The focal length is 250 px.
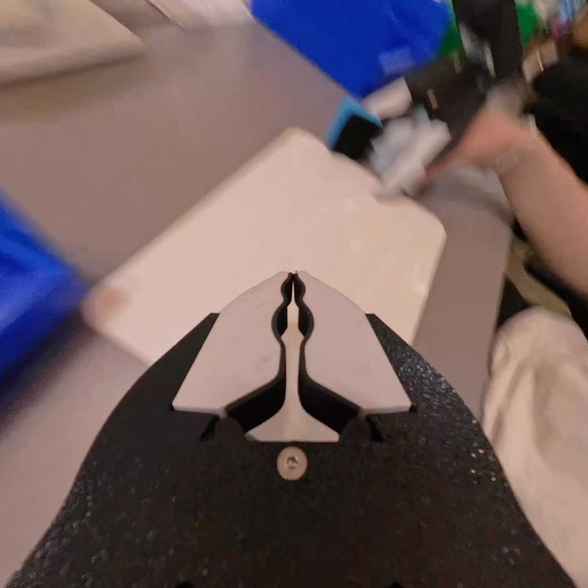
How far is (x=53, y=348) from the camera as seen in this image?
0.16 metres

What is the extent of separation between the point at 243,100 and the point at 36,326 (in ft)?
1.12

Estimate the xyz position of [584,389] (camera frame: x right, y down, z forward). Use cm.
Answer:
(30.4, 10.0, 25.8)

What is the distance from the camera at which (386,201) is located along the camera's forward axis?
311 millimetres

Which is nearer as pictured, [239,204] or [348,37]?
[239,204]

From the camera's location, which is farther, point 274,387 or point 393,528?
point 274,387

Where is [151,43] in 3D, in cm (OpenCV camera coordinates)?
(-18.7, -32.9, 32.4)

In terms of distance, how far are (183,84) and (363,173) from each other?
25.1cm

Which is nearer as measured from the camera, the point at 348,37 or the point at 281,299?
the point at 281,299

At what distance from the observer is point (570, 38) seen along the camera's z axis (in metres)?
0.78

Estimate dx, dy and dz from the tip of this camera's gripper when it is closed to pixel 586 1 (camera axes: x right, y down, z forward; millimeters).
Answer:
(935, -921, 644)

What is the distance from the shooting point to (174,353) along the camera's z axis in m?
0.08

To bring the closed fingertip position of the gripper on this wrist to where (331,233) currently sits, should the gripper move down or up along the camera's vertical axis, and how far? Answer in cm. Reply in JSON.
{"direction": "up", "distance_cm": 5.4}

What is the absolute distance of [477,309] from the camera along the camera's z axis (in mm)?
273

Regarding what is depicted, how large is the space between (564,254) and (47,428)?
23.15 inches

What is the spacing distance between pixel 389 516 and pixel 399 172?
31.6cm

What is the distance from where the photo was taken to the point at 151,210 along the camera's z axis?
22.0cm

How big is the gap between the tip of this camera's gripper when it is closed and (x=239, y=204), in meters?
0.14

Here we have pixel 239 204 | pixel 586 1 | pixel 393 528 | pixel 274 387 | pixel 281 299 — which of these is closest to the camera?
pixel 393 528

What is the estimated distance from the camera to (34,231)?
186 millimetres

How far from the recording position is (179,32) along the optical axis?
352mm

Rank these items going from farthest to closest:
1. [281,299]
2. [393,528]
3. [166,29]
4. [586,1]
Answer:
[586,1], [166,29], [281,299], [393,528]

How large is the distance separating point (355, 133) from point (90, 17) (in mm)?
357

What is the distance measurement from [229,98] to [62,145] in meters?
0.20

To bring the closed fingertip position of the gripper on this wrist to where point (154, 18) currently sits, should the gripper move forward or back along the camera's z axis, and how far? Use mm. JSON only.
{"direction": "forward", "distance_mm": 207}

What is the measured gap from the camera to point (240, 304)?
9.9 cm

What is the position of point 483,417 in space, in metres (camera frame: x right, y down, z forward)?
(0.220, 0.143, 0.287)
